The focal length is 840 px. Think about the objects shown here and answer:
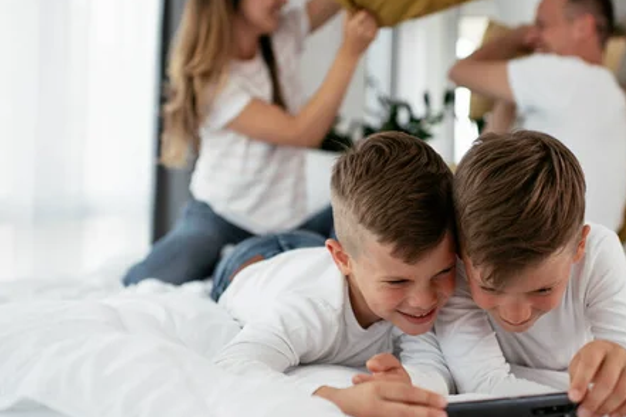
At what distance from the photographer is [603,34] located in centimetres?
240

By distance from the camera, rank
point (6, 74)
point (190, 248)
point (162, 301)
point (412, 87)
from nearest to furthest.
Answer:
point (162, 301)
point (190, 248)
point (6, 74)
point (412, 87)

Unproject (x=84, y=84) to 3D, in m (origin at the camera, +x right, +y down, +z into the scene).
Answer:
(-0.76, -0.42, 2.86)

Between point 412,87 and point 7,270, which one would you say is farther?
point 412,87

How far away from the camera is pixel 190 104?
2285 mm

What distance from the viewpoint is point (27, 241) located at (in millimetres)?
2722

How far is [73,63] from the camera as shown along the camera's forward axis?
111 inches

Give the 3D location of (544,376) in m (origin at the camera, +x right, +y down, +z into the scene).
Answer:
(0.33, 0.24, 1.18)

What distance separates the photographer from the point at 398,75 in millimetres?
5293

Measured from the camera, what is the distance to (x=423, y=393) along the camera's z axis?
34.0 inches

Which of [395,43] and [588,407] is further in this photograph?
[395,43]

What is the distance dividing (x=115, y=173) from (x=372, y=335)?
2.05 m

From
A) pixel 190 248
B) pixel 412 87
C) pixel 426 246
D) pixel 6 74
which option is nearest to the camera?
pixel 426 246

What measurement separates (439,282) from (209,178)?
1.30 metres

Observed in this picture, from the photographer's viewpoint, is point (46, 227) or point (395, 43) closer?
point (46, 227)

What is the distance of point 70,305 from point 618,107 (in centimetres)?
157

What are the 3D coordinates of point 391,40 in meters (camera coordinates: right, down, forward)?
(0.49, -1.06, 5.27)

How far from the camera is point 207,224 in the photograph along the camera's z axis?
2.16 metres

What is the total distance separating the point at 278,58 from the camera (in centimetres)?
241

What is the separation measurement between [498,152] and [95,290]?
1.10 metres

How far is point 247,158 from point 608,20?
1111mm

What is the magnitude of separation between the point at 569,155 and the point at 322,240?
93cm

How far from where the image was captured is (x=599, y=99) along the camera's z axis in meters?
2.19
